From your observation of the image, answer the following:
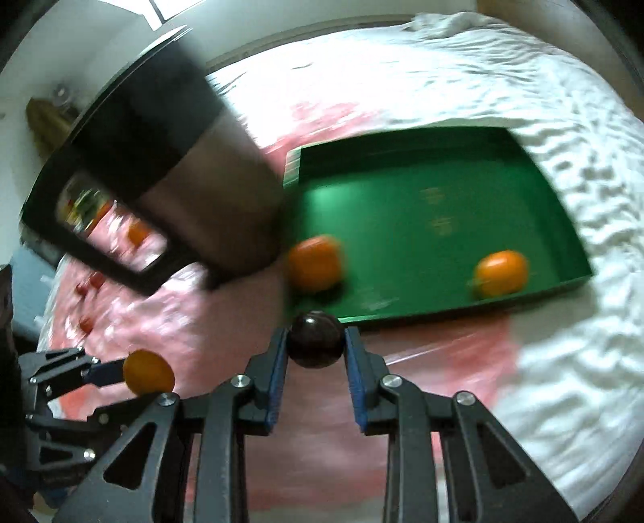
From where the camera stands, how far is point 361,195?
257 millimetres

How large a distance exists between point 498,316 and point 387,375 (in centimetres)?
13.8

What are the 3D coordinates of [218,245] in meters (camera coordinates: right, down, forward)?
(-0.087, -0.022, 0.211)

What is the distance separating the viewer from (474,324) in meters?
0.15

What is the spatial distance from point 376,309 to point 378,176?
156 millimetres

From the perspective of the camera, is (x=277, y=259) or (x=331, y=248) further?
(x=277, y=259)

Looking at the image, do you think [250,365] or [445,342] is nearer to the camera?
[250,365]

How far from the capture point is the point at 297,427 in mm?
150

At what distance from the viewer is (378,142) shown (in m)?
0.27

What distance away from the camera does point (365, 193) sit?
25.7cm

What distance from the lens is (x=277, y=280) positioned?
0.24 m

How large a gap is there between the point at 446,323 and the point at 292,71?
2.429 feet

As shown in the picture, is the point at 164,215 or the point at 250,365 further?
the point at 164,215

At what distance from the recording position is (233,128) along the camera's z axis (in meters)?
0.16

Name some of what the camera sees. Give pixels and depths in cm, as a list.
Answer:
- dark plum (315, 340): 10.6 cm
- tall dark box (161, 168): 13.1 cm

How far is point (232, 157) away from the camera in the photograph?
16.6 cm

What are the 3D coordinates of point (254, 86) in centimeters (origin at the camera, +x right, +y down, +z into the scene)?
(-17.0, -52.0, 54.8)

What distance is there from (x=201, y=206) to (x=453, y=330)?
21.1 cm
